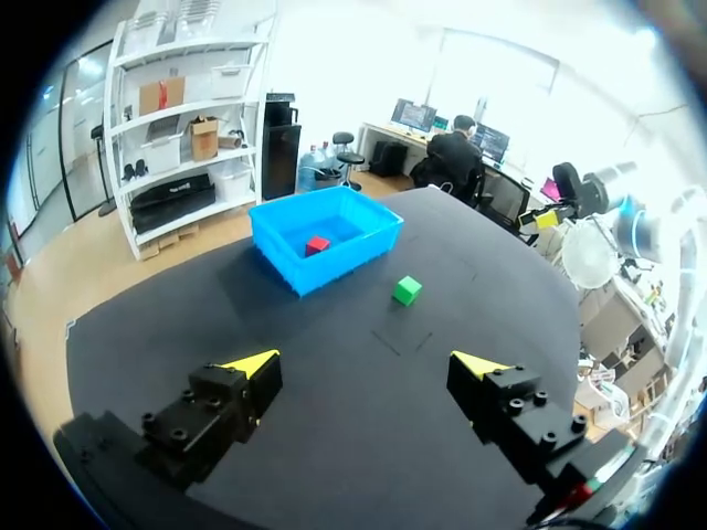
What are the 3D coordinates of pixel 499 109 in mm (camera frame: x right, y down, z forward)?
(1775, -2096, 2107)

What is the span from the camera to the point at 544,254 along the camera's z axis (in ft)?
7.351

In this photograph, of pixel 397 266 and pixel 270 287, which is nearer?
pixel 270 287

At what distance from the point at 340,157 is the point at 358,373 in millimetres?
2308

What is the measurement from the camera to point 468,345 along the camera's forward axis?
32.0 cm

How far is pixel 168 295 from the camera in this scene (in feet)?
0.879

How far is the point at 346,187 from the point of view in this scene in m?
0.475

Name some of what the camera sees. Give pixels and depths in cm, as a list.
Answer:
- green cube (407, 290): 34.5 cm
- red cube (317, 243): 37.3 cm
- blue box (291, 271): 31.3 cm

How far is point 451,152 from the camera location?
165.6cm

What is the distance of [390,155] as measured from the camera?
276.7 cm

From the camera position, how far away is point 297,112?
1690 millimetres

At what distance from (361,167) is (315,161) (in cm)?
103.8

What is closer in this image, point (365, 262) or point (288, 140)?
point (365, 262)

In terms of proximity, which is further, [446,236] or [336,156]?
[336,156]

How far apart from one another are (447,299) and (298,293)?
24.9cm

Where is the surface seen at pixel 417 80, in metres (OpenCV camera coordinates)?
(0.768, -2.756, 2.468)

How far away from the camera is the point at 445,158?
66.59 inches

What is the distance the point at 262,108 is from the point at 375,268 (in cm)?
159.0
